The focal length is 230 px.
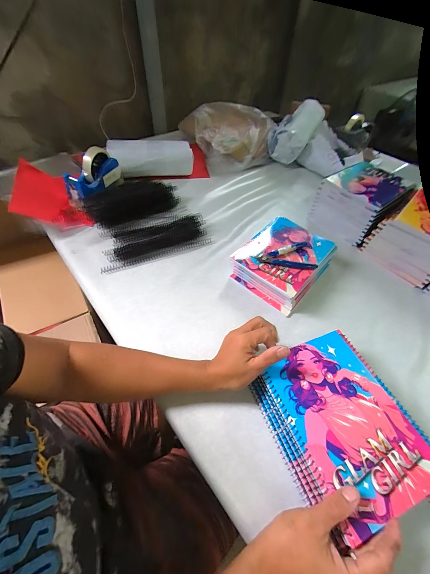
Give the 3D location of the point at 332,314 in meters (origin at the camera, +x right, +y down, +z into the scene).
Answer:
(0.239, 0.055, 0.470)

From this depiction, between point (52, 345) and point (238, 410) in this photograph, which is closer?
point (52, 345)

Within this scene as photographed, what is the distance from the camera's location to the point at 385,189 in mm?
576

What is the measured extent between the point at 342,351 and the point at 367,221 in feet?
1.17

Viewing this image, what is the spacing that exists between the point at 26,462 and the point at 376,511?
0.35 meters

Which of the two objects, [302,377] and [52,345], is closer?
[52,345]

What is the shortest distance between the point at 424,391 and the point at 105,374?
510mm

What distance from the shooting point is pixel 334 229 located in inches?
24.10

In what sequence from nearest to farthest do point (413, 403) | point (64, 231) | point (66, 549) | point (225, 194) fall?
point (66, 549)
point (413, 403)
point (64, 231)
point (225, 194)

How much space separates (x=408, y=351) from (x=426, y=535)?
10.38 inches

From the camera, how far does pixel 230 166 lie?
0.78m

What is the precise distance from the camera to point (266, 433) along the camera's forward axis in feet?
1.07

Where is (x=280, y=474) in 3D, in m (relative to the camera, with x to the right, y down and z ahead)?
(0.084, 0.242, 0.300)

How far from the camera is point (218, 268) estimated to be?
0.52m

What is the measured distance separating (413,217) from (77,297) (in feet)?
2.85

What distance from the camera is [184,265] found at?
1.698ft

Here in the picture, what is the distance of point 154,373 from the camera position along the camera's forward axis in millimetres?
322

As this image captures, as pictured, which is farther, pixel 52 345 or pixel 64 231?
pixel 64 231

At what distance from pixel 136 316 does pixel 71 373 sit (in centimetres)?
15.4

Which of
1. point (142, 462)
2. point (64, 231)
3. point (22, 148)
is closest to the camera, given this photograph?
point (142, 462)

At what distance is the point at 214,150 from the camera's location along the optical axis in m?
0.78

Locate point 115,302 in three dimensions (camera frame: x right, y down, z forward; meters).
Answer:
(-0.194, 0.029, 0.452)

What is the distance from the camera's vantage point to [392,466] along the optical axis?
0.874 ft
